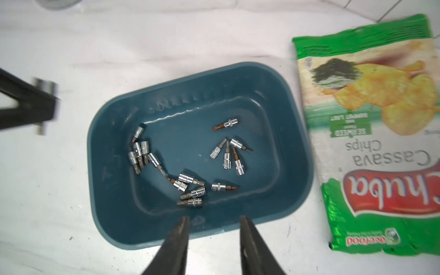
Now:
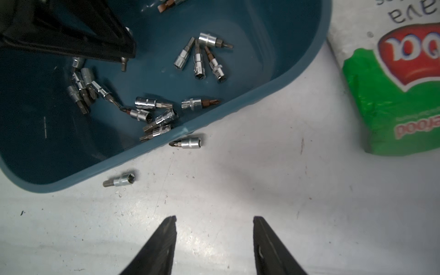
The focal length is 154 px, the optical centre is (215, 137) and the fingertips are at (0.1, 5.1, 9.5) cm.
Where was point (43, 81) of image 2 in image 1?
[113, 147]
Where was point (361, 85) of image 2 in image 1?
[330, 203]
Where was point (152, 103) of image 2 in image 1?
[190, 180]
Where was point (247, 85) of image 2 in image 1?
[259, 181]
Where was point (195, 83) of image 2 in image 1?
[222, 170]
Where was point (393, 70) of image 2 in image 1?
[349, 199]
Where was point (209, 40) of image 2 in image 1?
[237, 145]
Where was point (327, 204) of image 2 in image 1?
out of view
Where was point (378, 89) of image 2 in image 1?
[340, 209]
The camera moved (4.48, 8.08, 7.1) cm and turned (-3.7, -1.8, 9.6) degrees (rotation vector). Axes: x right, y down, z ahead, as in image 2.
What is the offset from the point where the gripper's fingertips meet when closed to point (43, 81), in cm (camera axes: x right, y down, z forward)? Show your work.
Same point in image 1: (113, 147)
Lens distortion: small
With the camera's turn undone = (113, 147) rotated by (3.7, 1.8, -9.6) degrees = (123, 153)
Disparity in x = 123 - 43 = 80 px
Pixels from centre = 123 - 215 = -92 px
Depth = (focal length × move right - pixels from centre × move ahead) / disparity = (154 × 4.48 - (-92) × 7.1) / 80 = (689.92 - (-653.2)) / 80 = 1343.12 / 80 = 16.8 cm
Right of the camera ≈ -18.8 cm
Down from the camera ≈ -5.7 cm
From the fingertips = (right, down, depth) - fingertips = (-18.8, -5.7, 16.8) - (0.1, 5.1, 9.5) = (-18.9, -10.8, 7.3) cm
Would closing now pinch that exact spot? no
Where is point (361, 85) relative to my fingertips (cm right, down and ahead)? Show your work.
Same point in image 1: (330, 203)
Lens distortion: small, but non-square pixels can throw off triangulation
Estimated depth ≈ 12.7 cm
Right of the camera ≈ 12.1 cm
Down from the camera ≈ -4.0 cm
From the fingertips = (right, down, depth) - fingertips = (12.1, -4.0, 12.7) - (0.1, 5.1, 9.5) = (12.0, -9.1, 3.2) cm
Would closing now pinch that exact spot? no
